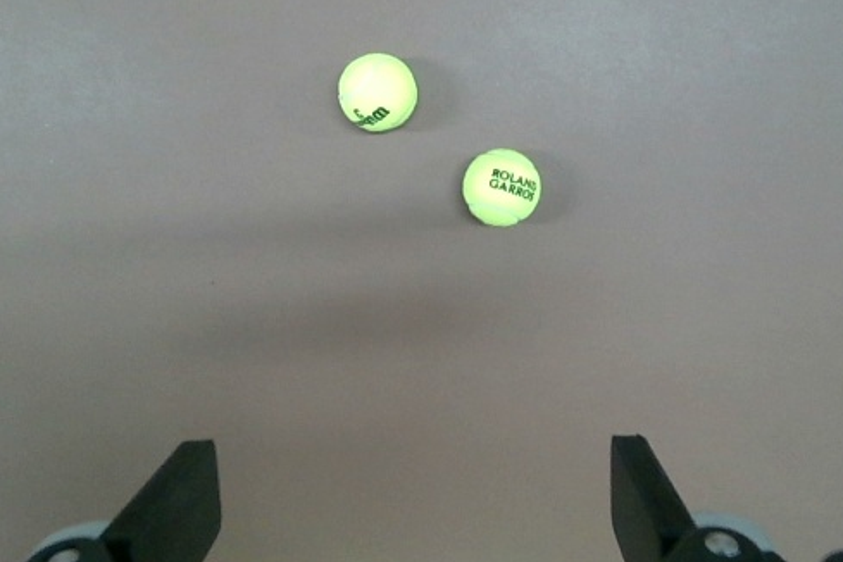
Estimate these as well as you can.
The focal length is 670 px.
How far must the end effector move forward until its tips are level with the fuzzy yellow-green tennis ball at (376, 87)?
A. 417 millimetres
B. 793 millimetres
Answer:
A
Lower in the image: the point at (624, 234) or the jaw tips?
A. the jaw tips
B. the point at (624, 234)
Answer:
A
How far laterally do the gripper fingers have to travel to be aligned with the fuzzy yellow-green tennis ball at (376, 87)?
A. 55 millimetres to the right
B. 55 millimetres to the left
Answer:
B
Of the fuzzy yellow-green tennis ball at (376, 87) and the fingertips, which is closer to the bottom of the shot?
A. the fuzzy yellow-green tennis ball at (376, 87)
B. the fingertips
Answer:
B
